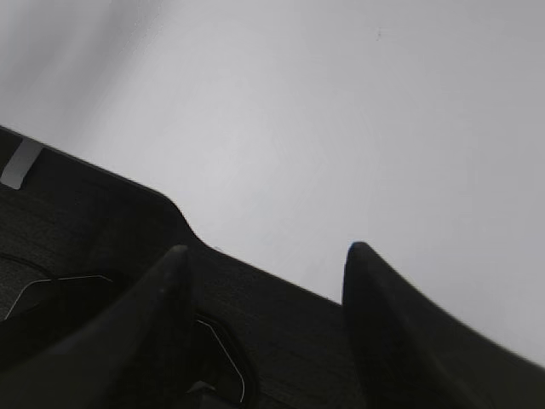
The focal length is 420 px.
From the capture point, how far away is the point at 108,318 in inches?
3.21

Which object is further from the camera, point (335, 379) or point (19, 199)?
point (19, 199)

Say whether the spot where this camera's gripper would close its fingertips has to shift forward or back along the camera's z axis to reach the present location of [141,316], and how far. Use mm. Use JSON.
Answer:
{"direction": "back", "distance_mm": 39}

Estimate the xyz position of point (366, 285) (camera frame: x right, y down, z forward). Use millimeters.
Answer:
(22, 23, 98)

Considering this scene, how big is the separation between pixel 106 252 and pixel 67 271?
0.10 m

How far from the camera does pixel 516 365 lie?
2.57 inches

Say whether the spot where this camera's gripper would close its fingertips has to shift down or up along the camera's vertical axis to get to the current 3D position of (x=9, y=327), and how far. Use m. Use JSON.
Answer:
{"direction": "down", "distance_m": 0.161}

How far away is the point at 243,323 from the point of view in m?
0.99

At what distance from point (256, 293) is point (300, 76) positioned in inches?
29.21

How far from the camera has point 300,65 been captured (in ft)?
1.19

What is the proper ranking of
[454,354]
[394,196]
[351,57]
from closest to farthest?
[454,354] → [394,196] → [351,57]

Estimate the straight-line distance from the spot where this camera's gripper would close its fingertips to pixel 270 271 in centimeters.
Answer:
19.3

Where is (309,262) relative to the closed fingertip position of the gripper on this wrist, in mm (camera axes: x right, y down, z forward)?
(27, 30, 191)

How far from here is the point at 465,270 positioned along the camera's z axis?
30.7 centimetres

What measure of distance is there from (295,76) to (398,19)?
10.9cm

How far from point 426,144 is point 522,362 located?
0.29 m

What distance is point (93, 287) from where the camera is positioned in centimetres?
90.1

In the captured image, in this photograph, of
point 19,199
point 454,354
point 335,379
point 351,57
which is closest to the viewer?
point 454,354

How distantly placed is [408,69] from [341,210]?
0.14 m

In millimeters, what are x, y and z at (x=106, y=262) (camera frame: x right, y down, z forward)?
(-412, 183, 1033)

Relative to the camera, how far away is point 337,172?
333mm

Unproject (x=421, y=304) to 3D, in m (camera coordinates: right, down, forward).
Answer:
(0.030, 0.024, 0.086)

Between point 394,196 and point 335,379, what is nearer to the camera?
point 394,196

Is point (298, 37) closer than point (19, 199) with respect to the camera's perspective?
Yes

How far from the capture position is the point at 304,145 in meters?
0.34

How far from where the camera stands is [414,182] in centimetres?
32.8

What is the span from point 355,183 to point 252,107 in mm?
107
